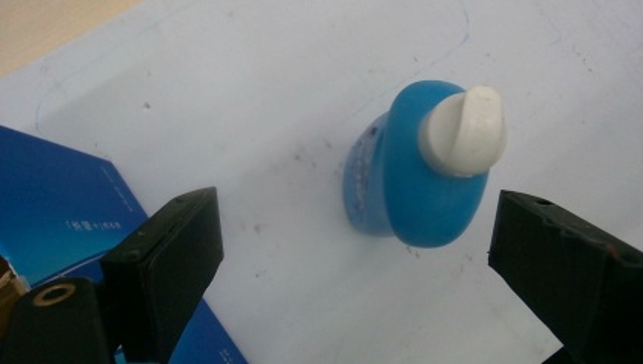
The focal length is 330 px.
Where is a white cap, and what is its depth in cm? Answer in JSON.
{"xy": [463, 129], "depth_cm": 12.2}
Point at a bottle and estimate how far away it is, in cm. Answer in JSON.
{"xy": [426, 150], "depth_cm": 13.3}
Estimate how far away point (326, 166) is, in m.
0.315
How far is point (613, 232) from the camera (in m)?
0.328
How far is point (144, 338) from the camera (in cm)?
6.5
